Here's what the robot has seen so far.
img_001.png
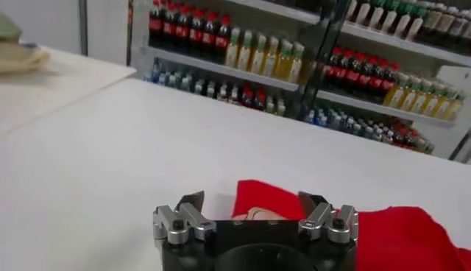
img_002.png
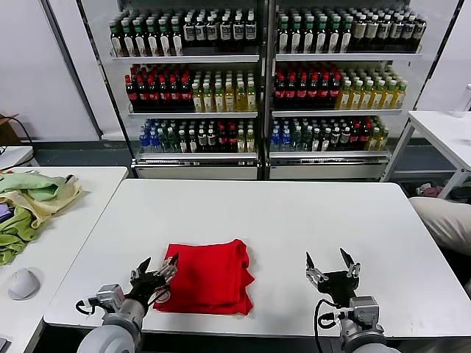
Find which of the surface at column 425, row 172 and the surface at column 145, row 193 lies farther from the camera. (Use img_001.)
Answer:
surface at column 425, row 172
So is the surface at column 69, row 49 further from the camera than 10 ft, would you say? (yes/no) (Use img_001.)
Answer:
no
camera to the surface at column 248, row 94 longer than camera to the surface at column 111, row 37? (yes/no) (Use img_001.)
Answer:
no
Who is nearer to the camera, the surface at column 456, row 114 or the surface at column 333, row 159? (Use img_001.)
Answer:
surface at column 333, row 159
